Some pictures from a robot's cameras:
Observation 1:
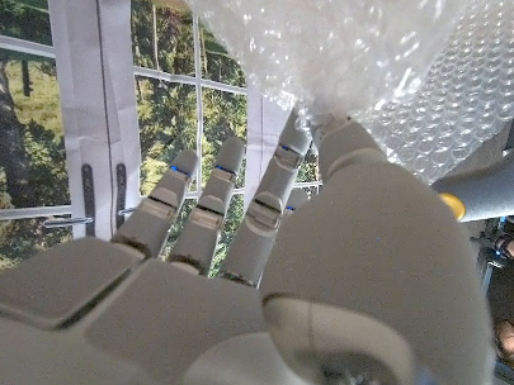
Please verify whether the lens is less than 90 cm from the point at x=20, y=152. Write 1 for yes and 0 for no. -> 1
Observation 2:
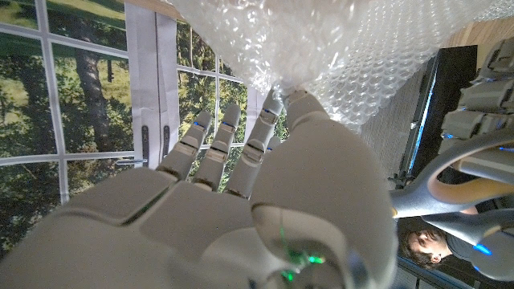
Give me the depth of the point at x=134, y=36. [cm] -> 38.7
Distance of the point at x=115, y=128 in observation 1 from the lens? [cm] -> 46.6
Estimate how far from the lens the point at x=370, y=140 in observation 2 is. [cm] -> 167.9
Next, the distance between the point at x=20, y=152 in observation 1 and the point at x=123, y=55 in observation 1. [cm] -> 19.3
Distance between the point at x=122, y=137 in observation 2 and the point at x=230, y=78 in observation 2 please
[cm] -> 32.7
